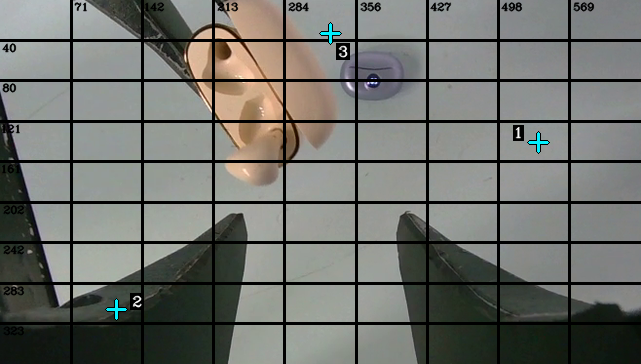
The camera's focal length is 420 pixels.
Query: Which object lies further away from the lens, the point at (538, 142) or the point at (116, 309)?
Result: Of the point at (538, 142) and the point at (116, 309), the one farther from the camera is the point at (538, 142).
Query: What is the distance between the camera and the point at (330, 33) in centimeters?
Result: Along the camera's viewing axis, the point at (330, 33) is 43.6 centimetres out.
